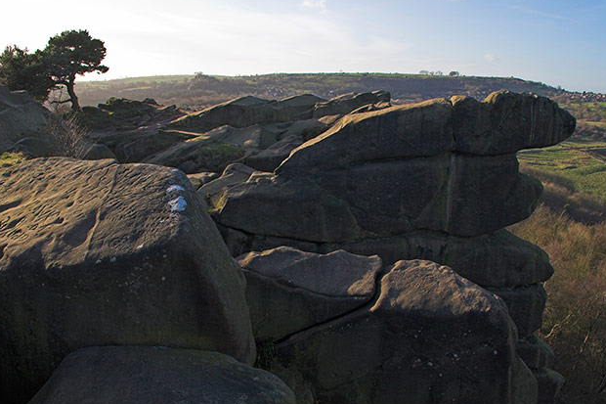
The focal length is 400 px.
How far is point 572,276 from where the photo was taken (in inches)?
905

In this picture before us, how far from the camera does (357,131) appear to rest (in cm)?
1085

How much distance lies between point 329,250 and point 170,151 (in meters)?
8.50

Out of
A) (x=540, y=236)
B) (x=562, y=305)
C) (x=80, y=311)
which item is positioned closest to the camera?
(x=80, y=311)

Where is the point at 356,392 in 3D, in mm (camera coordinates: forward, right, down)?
(6180, 823, 2947)

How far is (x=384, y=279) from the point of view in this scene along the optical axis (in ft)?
21.8

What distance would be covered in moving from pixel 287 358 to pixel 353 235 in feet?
16.6

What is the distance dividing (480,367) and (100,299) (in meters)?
5.12

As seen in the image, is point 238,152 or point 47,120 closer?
point 238,152

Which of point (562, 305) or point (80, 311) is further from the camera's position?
point (562, 305)

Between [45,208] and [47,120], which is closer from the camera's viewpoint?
[45,208]

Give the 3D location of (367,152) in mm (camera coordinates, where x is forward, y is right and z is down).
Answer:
(10775, 1715, -1336)

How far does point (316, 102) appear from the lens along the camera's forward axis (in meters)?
22.0

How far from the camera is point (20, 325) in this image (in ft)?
13.3

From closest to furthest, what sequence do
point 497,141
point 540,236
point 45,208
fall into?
point 45,208
point 497,141
point 540,236

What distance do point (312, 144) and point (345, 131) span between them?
1.02m

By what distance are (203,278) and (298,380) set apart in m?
3.00

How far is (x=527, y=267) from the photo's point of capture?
11077mm

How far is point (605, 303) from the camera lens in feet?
55.5

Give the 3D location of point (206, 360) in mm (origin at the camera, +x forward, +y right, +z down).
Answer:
(4069, -985, 1620)

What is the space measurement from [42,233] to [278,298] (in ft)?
11.5

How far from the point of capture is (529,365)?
357 inches

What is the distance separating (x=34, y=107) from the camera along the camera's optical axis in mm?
20048
